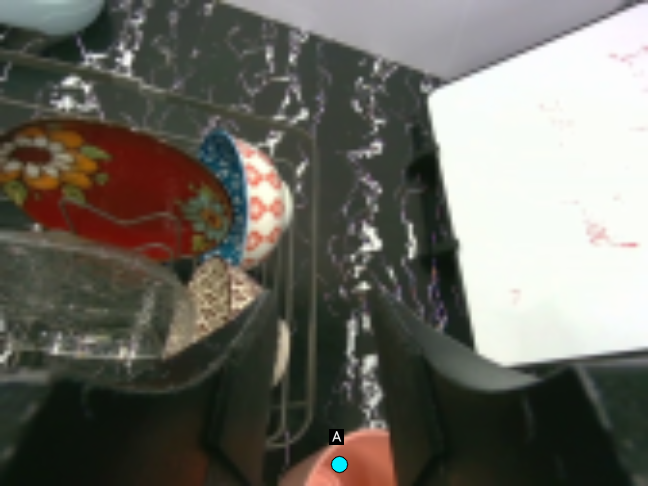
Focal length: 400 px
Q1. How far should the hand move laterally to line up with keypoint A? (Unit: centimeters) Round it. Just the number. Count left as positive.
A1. -1

